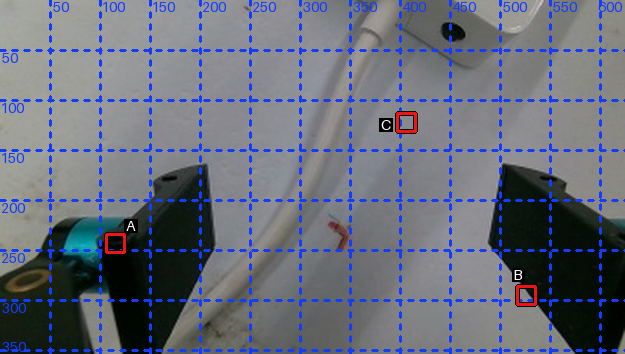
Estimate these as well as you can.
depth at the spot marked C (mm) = 147
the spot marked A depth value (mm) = 67
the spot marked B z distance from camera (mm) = 144
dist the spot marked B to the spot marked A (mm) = 146
